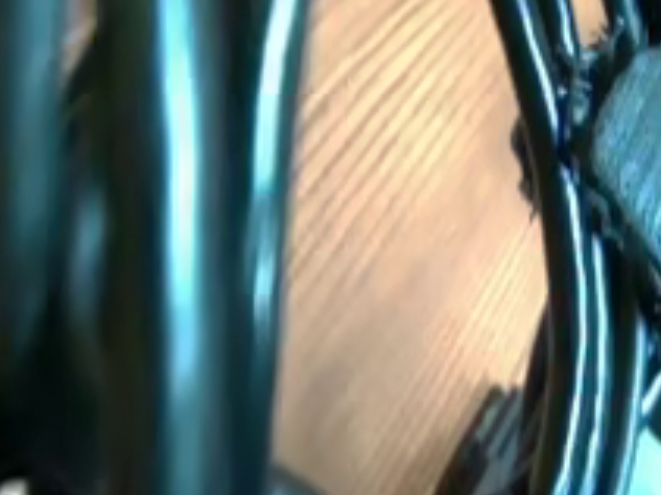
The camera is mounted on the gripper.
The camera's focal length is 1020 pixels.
What distance is pixel <411, 452> from the camera at?
51.0 centimetres.
I'd like the distance from the camera to pixel <499, 123>.
58.0 centimetres.
What's the range from the camera to pixel <324, 214>?
46.9 centimetres.
checking depth order, pixel <596, 311> or pixel <443, 139> nearer the camera?
Pixel <596, 311>.
Estimate, in the real 3D scene, the distance from pixel <443, 139> to pixel <596, 311>.
42.5 centimetres.
